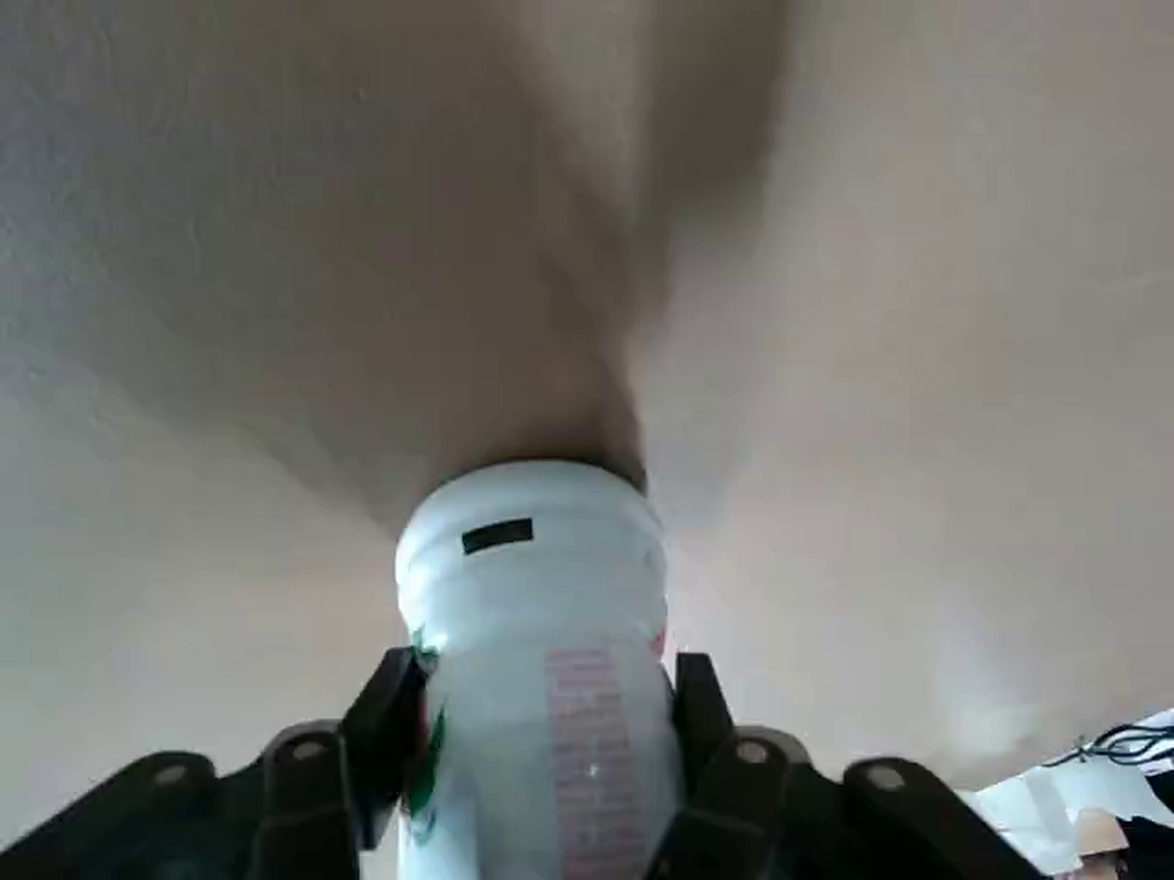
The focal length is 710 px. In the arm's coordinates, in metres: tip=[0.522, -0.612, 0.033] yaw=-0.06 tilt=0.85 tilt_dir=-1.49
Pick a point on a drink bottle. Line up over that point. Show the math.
Drink bottle: pixel (536, 607)
Spot straight below the gripper: (534, 533)
Gap right in the picture ≈ -0.001 m
Gap up in the picture ≈ 0.028 m (measured in the arm's xy plane; from this camera angle, the point appears below the landing spot)
Picture right, in the arm's axes = (cos(yaw), sin(yaw)) = (cos(-0.06), sin(-0.06)) = (0.998, -0.060)
Picture up, in the arm's axes = (-sin(yaw), cos(yaw)) = (0.060, 0.998)
Move = gap right × picture right + gap up × picture up = -0.001 × (0.998, -0.060) + 0.028 × (0.060, 0.998) = (0.001, 0.028) m
New position = tip + move = (0.522, -0.612) + (0.001, 0.028) = (0.523, -0.584) m
Distance to move = √(0.001² + 0.028²) = 0.028 m
Lined up before the move (within 0.02 m)? 0.028 ≥ 0.02, so no
